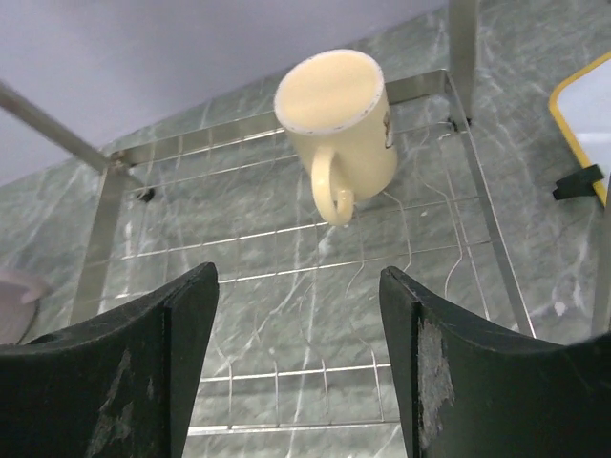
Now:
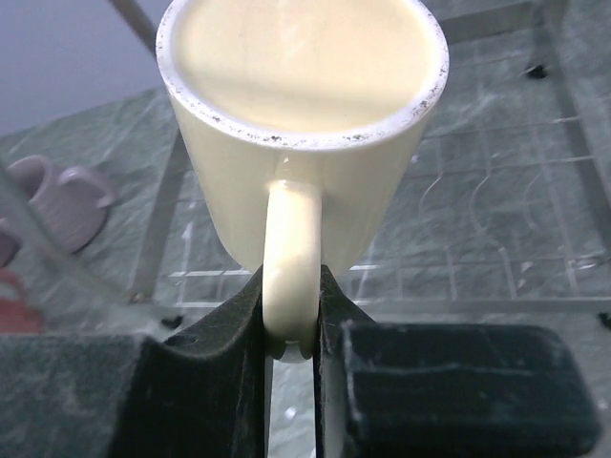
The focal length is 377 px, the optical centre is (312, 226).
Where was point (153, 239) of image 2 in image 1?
hidden
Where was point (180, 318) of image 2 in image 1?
hidden
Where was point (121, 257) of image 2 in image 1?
hidden
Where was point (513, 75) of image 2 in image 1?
[435, 123]
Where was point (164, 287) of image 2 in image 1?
hidden
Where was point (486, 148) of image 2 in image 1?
[415, 206]
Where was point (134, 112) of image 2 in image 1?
[58, 184]
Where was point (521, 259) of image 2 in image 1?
hidden
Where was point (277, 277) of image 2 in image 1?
moved
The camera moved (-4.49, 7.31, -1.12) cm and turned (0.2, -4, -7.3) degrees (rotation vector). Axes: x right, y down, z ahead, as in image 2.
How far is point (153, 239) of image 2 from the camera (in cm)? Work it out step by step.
Match in image 1: hidden, so can't triangulate
Depth by eye ≈ 43.9 cm
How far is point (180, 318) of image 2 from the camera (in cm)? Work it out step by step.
Match in image 1: hidden, so can't triangulate
Depth by eye ≈ 37.8 cm
